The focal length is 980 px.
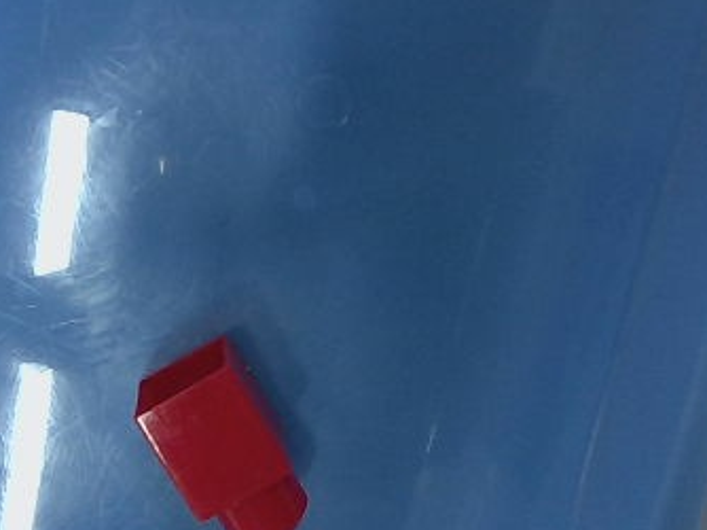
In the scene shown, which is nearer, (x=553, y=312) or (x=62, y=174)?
(x=62, y=174)

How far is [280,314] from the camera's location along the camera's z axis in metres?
0.30

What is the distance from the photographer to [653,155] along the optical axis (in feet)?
1.01

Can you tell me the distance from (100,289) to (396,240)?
0.09 m

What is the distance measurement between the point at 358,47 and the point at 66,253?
10.7cm

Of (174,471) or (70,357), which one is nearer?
(174,471)

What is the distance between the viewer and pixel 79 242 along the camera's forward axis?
291 millimetres

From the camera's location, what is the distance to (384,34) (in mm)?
291

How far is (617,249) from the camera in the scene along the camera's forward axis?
0.31 metres

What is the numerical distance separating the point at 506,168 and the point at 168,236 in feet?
0.34

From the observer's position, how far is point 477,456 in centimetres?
32.4

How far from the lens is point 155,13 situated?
0.28 m

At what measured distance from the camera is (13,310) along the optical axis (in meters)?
0.29

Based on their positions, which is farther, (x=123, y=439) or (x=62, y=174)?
(x=123, y=439)

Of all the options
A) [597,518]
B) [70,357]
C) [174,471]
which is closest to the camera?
[174,471]

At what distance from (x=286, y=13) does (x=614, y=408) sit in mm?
160

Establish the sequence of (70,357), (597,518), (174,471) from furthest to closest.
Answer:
(597,518) > (70,357) > (174,471)

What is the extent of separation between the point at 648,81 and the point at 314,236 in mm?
110

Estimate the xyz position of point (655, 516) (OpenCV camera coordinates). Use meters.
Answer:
(0.089, 0.074, 0.300)

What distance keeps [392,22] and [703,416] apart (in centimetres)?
14.5

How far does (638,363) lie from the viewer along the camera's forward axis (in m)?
0.31

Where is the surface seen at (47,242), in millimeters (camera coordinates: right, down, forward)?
(-92, -7, 289)

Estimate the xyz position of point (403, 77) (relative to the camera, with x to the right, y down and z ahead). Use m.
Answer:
(0.015, -0.056, 0.294)
